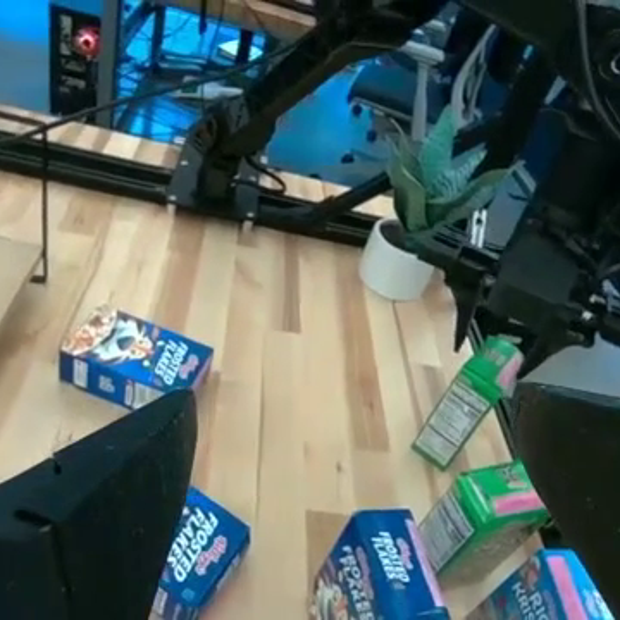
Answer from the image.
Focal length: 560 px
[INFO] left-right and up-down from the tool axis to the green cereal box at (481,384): right by 0.150 m, then down by 0.172 m
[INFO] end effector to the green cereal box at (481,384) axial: 0.350 m
